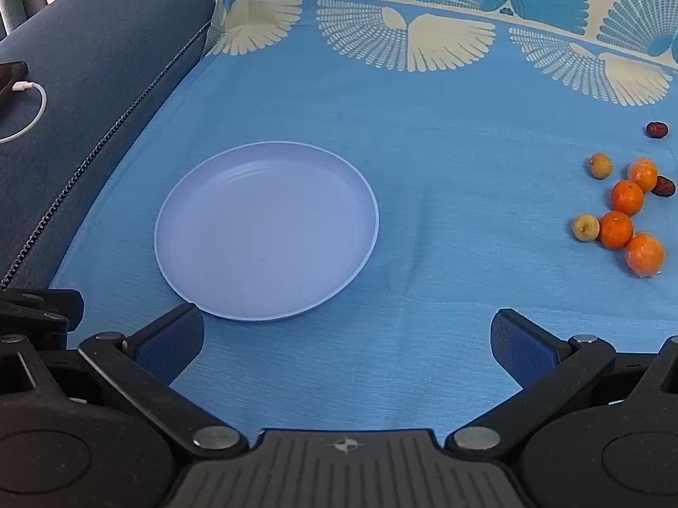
Which edge of the photo, left or right, is the blue cloth near <471, 158> nearer to?
Answer: right
Which half of the photo could you skip when looking for the part of the blue cloth near <471, 158>, left or right?
Answer: left
